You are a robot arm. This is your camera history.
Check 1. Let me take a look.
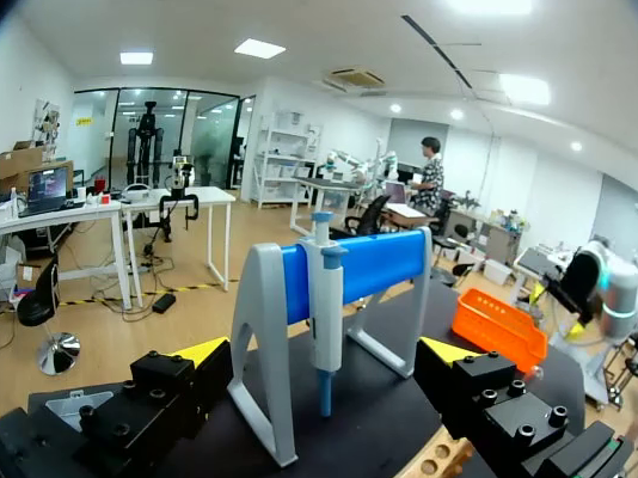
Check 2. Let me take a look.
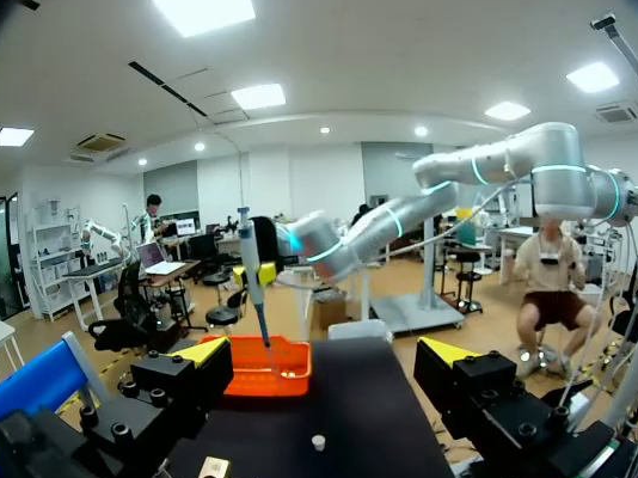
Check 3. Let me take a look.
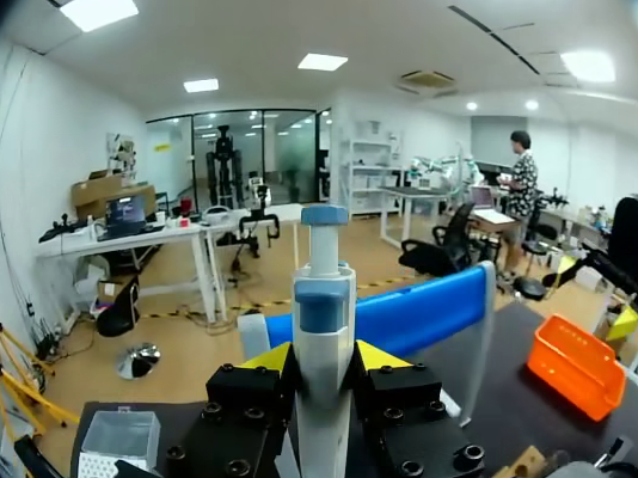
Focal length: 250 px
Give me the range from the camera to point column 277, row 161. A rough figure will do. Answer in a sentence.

The distance from the camera to point column 277, row 161 is 5.6 metres.

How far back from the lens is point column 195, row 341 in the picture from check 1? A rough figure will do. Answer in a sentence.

The camera sees point column 195, row 341 in the picture from check 1 at a depth of 1.3 metres.

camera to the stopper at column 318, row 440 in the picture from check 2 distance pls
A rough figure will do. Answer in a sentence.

Measured from the camera, the stopper at column 318, row 440 in the picture from check 2 is 0.3 metres away.

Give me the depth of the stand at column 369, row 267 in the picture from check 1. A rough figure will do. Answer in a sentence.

The distance from the camera to the stand at column 369, row 267 in the picture from check 1 comes out to 0.3 metres.

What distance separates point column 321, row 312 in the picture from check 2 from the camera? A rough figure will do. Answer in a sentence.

Along the camera's viewing axis, point column 321, row 312 in the picture from check 2 is 2.4 metres out.

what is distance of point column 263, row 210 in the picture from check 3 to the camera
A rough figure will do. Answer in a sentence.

Point column 263, row 210 in the picture from check 3 lies at roughly 1.7 metres from the camera.

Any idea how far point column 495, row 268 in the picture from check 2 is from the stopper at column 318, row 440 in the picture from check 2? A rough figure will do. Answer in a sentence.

The straight-line distance between point column 495, row 268 in the picture from check 2 and the stopper at column 318, row 440 in the picture from check 2 is 4.6 metres.

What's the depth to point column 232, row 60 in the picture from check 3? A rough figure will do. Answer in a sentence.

The range from the camera to point column 232, row 60 in the picture from check 3 is 2.7 metres.

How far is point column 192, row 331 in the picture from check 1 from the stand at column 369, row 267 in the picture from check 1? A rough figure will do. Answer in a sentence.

The segment joining point column 192, row 331 in the picture from check 1 and the stand at column 369, row 267 in the picture from check 1 has a length of 1.5 metres.

